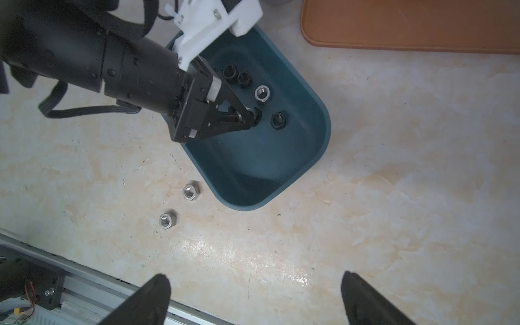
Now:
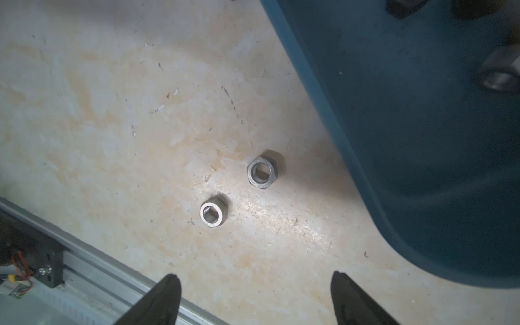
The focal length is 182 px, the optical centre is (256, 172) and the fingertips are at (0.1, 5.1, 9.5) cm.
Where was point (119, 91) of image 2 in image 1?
[117, 162]
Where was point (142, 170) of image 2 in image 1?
[127, 204]
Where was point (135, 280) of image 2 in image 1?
[118, 286]
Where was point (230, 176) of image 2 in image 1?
[176, 198]
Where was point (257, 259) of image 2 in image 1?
[194, 247]
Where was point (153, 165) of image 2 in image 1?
[134, 200]
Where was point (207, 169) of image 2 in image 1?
[164, 196]
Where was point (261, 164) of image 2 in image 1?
[189, 188]
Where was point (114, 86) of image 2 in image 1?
[115, 160]
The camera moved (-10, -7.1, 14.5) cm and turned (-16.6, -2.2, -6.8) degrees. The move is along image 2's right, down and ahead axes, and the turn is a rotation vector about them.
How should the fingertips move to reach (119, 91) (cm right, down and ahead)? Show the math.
Match in image 1: (117, 162)
Lens distortion: small
With the camera's turn undone = (117, 162) rotated by (16.6, 2.2, 6.8) degrees = (124, 91)
Parallax in x = 124 - 119 = 5 px, too small to triangulate
Depth ≈ 18.7 cm
Right of the camera ≈ -14.0 cm
Down from the camera ≈ -7.8 cm
Offset = (right, down, depth) - fingertips = (-14.0, -7.8, 18.7) - (0.1, 5.1, 9.5) = (-14.1, -12.9, 9.2) cm
Is that point where the fingertips would close? no
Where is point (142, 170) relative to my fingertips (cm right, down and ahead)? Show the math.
Match in image 1: (127, 204)
Lens distortion: small, but non-square pixels can throw off triangulation
Depth ≈ 19.9 cm
Right of the camera = (x - centre x) · depth / focal length = (142 - 256) · 19.9 / 182 = -12.5 cm
Down from the camera = (y - centre y) · depth / focal length = (170 - 172) · 19.9 / 182 = -0.2 cm
Offset = (right, down, depth) - fingertips = (-12.5, -0.2, 19.9) - (0.1, 5.1, 9.5) = (-12.6, -5.3, 10.4) cm
Is that point where the fingertips would close? no
